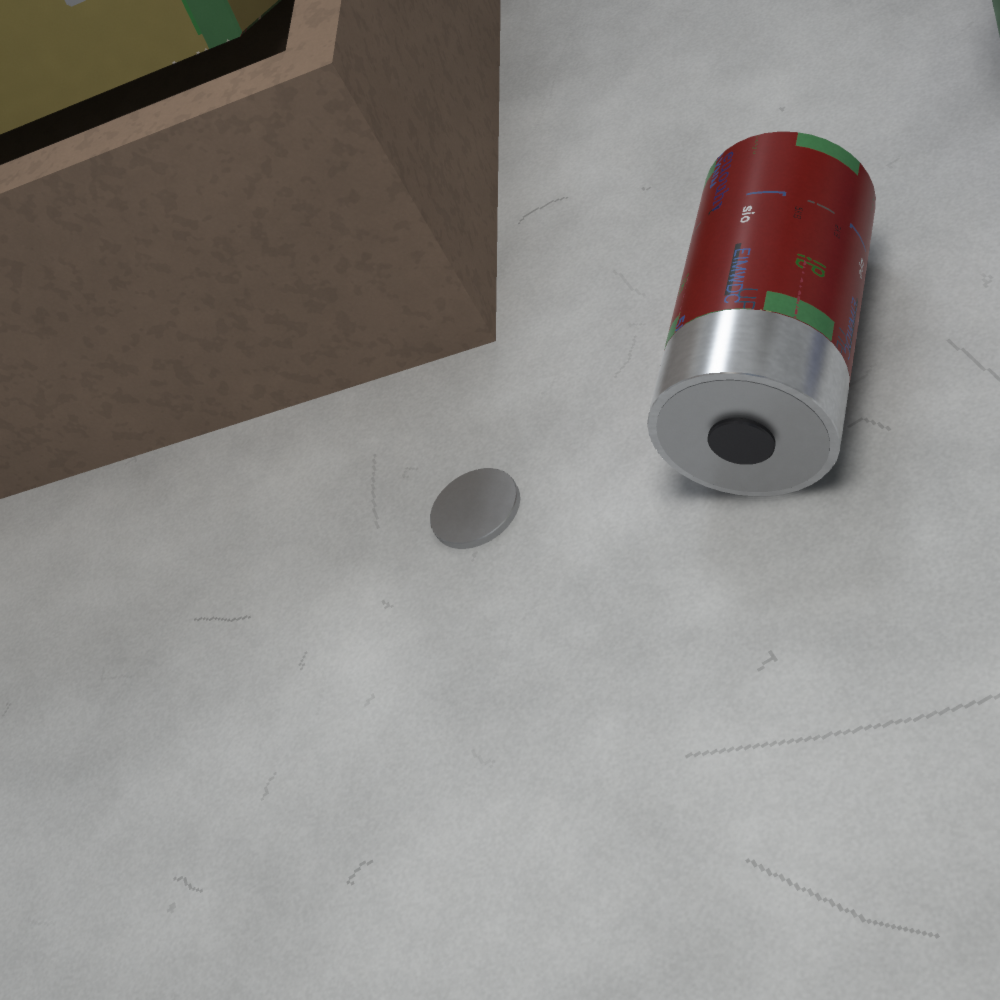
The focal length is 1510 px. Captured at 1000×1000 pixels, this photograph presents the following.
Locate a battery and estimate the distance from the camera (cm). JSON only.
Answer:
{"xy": [766, 318], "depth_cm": 25.3}

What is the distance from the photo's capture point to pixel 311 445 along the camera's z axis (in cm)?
33.3

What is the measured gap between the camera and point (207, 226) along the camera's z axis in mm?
306

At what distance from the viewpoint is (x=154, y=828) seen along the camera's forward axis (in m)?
0.281

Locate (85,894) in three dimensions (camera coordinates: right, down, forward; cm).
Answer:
(-7.6, 7.2, 27.7)

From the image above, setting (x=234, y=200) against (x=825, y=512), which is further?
(x=234, y=200)

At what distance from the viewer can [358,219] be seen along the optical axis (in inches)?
12.00

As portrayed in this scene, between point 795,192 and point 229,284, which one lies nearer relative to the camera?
point 795,192

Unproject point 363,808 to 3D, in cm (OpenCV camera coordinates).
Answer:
(-2.4, 5.4, 26.4)

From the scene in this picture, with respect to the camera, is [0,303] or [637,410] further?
[0,303]

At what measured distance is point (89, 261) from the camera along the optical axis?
313 mm

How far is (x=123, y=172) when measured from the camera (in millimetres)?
297

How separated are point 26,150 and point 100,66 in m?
0.084

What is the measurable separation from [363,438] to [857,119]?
0.127 meters

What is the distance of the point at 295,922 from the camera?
25.4 cm

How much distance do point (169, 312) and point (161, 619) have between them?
66mm

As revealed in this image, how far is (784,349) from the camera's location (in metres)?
0.249

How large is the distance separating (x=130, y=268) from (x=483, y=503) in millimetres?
90
